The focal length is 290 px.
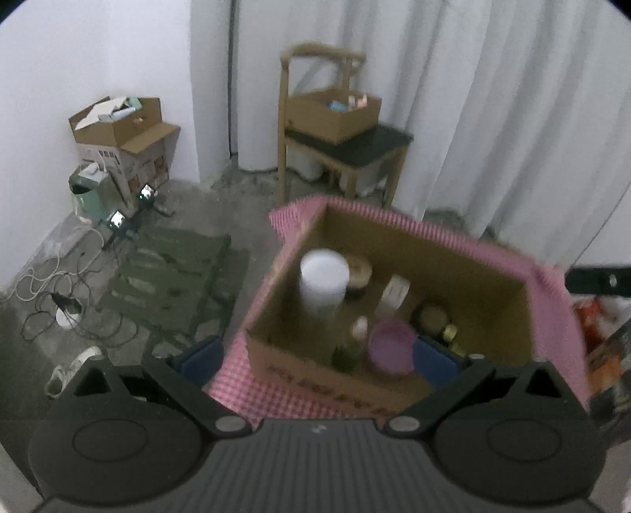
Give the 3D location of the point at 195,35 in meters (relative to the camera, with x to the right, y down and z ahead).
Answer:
(-0.542, -1.039, 0.906)

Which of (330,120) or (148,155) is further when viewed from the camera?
(148,155)

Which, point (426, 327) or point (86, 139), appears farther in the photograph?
point (86, 139)

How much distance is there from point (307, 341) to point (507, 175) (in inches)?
50.51

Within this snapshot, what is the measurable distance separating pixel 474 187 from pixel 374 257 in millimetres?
1190

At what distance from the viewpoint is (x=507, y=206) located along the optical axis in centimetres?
126.2

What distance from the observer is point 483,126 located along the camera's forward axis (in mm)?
1067

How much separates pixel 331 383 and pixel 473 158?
4.428ft

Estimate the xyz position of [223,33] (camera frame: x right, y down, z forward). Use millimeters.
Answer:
(-467, -1183, 1056)

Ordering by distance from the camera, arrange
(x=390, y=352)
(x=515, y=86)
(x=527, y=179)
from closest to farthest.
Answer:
(x=390, y=352), (x=515, y=86), (x=527, y=179)

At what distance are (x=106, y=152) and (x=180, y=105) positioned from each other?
424mm

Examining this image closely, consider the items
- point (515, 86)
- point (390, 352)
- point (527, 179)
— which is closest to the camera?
point (390, 352)

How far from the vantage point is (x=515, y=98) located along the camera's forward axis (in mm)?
908

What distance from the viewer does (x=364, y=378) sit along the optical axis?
377 mm

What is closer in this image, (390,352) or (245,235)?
(390,352)

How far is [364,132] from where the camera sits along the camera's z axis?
112.9 centimetres

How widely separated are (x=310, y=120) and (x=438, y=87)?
1.948 feet

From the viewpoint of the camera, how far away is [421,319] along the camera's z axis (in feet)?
1.441

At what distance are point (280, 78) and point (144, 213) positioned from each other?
0.952 metres

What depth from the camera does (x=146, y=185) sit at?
1.325 m

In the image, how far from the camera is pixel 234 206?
1.428 meters

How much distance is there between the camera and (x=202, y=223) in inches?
51.80

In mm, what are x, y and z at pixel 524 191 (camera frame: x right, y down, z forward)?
(1038, -378, 1138)
